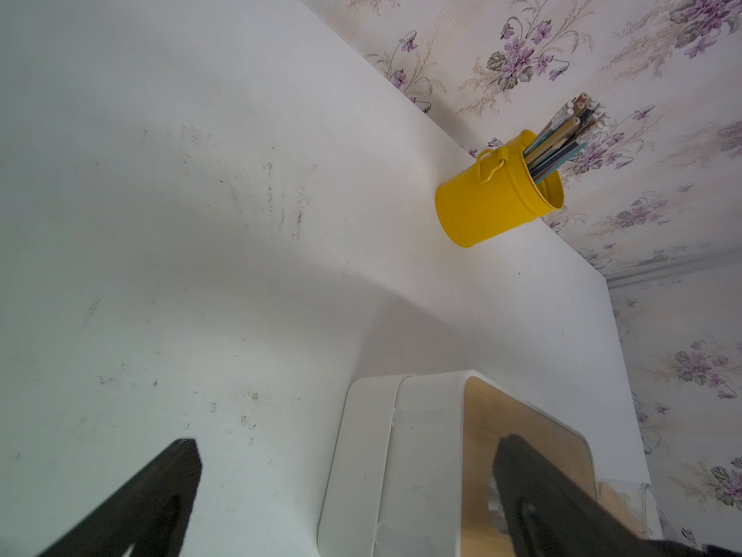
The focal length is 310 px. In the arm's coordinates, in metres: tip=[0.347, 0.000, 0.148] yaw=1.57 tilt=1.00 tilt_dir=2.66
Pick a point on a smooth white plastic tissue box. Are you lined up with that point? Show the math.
Smooth white plastic tissue box: pixel (420, 457)
Spot straight below the gripper: (223, 426)
Error right in the image ~ 0.088 m
Error up in the image ~ -0.014 m
Image right, in the arm's axes = (cos(yaw), sin(yaw)) = (cos(1.57), sin(1.57)) = (0.001, 1.000)
Image up, in the arm's axes = (-sin(yaw), cos(yaw)) = (-1.000, 0.001)
Move = error right * image right + error up * image up = 0.088 * (0.001, 1.000) + (-0.014) * (-1.000, 0.001) = (0.014, 0.088) m
Target = tip + move = (0.347, 0.000) + (0.014, 0.088) = (0.361, 0.088) m
Length of the move = sqrt(0.014**2 + 0.088**2) = 0.089 m
Lined up (within 0.02 m)? 0.089 >= 0.02, so no
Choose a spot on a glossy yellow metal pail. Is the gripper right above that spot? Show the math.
Glossy yellow metal pail: pixel (484, 206)
Spot straight below the gripper: (223, 426)
Error right in the image ~ 0.248 m
Error up in the image ~ 0.213 m
Image right, in the arm's axes = (cos(yaw), sin(yaw)) = (cos(1.57), sin(1.57)) = (0.001, 1.000)
Image up, in the arm's axes = (-sin(yaw), cos(yaw)) = (-1.000, 0.001)
Move = error right * image right + error up * image up = 0.248 * (0.001, 1.000) + 0.213 * (-1.000, 0.001) = (-0.213, 0.248) m
Target = tip + move = (0.347, 0.000) + (-0.213, 0.248) = (0.134, 0.248) m
Length of the move = sqrt((-0.213)**2 + 0.248**2) = 0.327 m
Lined up (within 0.02 m)? 0.327 >= 0.02, so no
